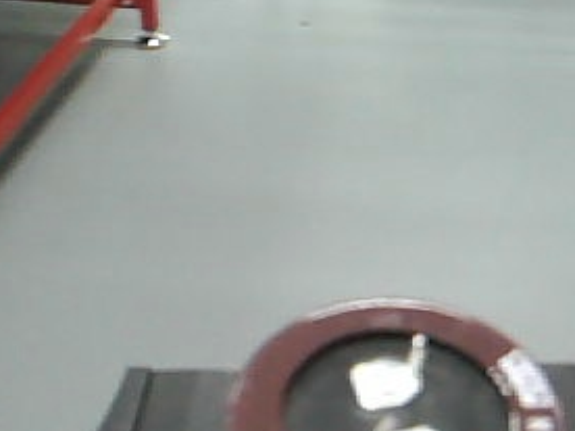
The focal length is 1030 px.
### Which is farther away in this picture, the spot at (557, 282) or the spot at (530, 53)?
the spot at (530, 53)

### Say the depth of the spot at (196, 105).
about 2.43 m

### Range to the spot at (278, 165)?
about 2.18 m

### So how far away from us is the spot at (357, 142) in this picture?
about 2.24 m

